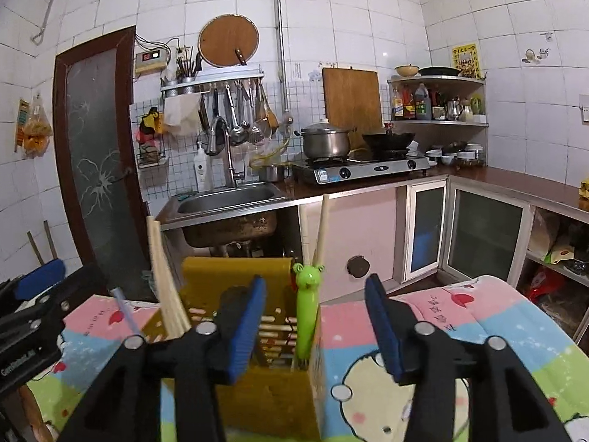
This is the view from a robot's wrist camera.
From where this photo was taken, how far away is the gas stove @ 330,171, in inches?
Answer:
45.1 in.
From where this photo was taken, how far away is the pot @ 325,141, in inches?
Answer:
47.7 in.
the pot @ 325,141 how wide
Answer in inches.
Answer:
I'd say 9.0 in.
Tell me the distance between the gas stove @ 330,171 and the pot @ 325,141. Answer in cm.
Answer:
The distance is about 17.4 cm.
